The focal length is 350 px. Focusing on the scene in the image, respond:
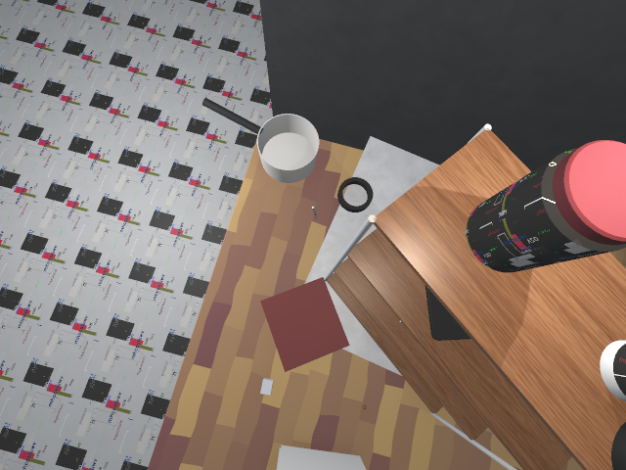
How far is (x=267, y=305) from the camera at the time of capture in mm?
867

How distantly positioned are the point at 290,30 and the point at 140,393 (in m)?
1.484

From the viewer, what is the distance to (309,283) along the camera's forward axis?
0.885m

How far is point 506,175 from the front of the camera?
389 millimetres

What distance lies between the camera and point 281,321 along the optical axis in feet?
2.820

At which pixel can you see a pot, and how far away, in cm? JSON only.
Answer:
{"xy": [281, 143], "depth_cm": 104.1}

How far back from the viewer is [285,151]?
3.397 feet

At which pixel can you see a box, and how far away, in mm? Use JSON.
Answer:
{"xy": [304, 324], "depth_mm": 861}

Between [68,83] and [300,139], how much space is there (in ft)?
4.962

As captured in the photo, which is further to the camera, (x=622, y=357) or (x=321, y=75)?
(x=321, y=75)

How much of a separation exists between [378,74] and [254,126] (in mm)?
353

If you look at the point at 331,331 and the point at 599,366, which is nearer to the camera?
the point at 599,366

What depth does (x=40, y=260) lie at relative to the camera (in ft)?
5.159

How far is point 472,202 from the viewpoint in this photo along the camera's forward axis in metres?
0.379

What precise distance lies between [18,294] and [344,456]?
5.161ft

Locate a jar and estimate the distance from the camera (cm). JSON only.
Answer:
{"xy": [555, 211], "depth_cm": 24.6}

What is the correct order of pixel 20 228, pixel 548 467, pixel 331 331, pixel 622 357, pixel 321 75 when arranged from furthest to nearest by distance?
1. pixel 20 228
2. pixel 321 75
3. pixel 331 331
4. pixel 548 467
5. pixel 622 357

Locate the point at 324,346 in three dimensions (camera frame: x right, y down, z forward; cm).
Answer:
(2.8, 27.3, 85.1)

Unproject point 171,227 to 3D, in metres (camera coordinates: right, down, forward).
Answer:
(-0.668, -0.035, 1.637)

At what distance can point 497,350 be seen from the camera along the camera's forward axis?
0.343 m
